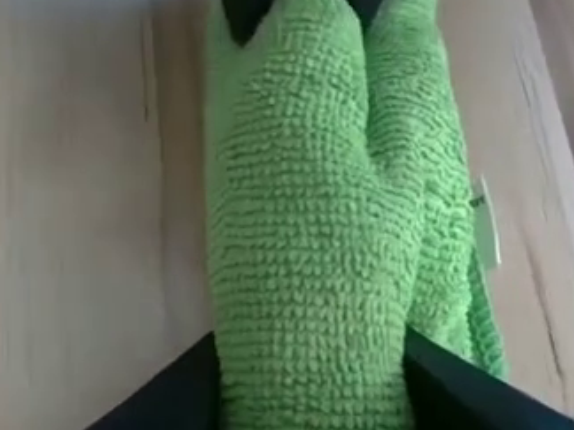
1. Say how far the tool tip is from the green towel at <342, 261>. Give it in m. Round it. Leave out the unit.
0.03
